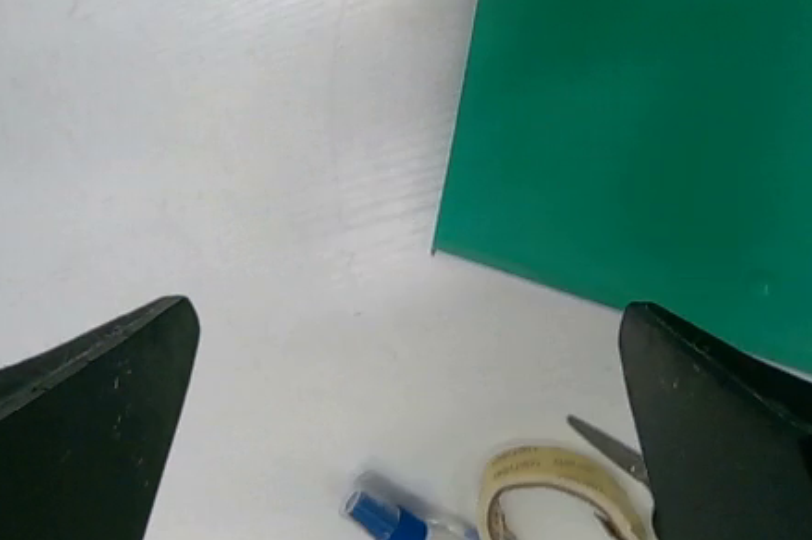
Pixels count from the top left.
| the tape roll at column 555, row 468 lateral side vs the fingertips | right |
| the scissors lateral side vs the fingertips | right |
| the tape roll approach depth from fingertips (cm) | 4.2 |
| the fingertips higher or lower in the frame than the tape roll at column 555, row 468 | higher |
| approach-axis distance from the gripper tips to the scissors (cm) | 5.0 |
